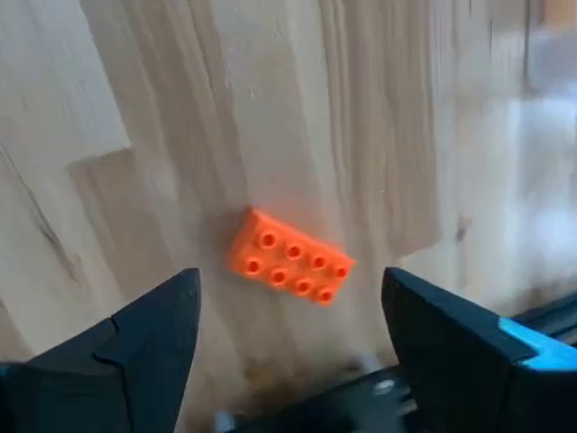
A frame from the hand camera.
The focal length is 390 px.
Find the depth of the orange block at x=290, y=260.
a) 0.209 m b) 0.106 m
a)
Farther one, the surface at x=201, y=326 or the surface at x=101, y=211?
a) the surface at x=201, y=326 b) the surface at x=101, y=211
a)
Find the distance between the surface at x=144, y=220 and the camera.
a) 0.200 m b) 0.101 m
a)
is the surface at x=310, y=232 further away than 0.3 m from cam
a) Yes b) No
b)
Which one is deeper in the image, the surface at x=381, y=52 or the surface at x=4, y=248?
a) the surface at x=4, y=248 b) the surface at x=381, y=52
b)
